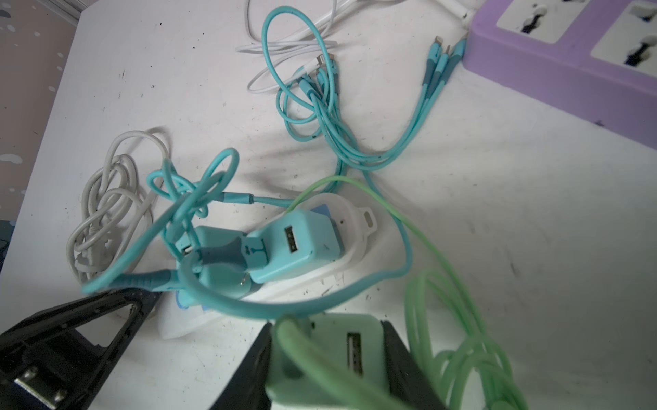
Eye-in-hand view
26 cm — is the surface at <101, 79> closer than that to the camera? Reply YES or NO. NO
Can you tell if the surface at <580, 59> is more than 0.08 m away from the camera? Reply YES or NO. YES
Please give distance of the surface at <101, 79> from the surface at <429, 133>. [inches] approx 21.6 in
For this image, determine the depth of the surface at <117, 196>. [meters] I'd estimate 0.304 m.
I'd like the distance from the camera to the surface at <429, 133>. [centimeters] About 17.2 cm from the camera.
